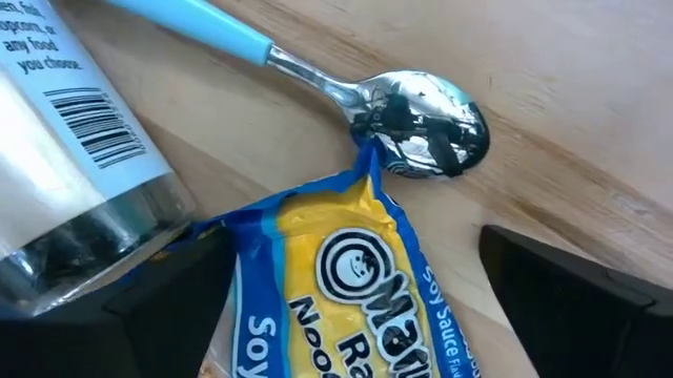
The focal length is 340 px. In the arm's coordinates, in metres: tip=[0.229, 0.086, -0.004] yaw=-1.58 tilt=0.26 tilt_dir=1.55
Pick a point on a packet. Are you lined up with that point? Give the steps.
Packet: pixel (347, 284)
Where the gripper would land: (367, 245)
Error right in the picture ≈ -0.001 m
Error up in the picture ≈ 0.000 m
Picture right, in the arm's axes = (cos(yaw), sin(yaw)) = (cos(-1.58), sin(-1.58)) = (-0.009, -1.000)
Picture up, in the arm's axes = (-sin(yaw), cos(yaw)) = (1.000, -0.009)
Move = error right × picture right + error up × picture up = -0.001 × (-0.009, -1.000) + 0.000 × (1.000, -0.009) = (0.000, 0.001) m
Goal = tip + move = (0.229, 0.086) + (0.000, 0.001) = (0.229, 0.087) m
Length of the move = √(0.000² + 0.001²) = 0.001 m
Lined up (within 0.02 m)? 0.001 < 0.02, so yes
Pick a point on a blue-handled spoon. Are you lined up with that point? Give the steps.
Blue-handled spoon: pixel (422, 110)
Where the gripper would land: (367, 245)
Error right in the picture ≈ 0.014 m
Error up in the picture ≈ 0.042 m
Picture right, in the arm's axes = (cos(yaw), sin(yaw)) = (cos(-1.58), sin(-1.58)) = (-0.009, -1.000)
Picture up, in the arm's axes = (-sin(yaw), cos(yaw)) = (1.000, -0.009)
Move = error right × picture right + error up × picture up = 0.014 × (-0.009, -1.000) + 0.042 × (1.000, -0.009) = (0.042, -0.014) m
Goal = tip + move = (0.229, 0.086) + (0.042, -0.014) = (0.271, 0.072) m
Length of the move = √(0.042² + (-0.014)²) = 0.044 m
Lined up (within 0.02 m)? 0.044 ≥ 0.02, so no
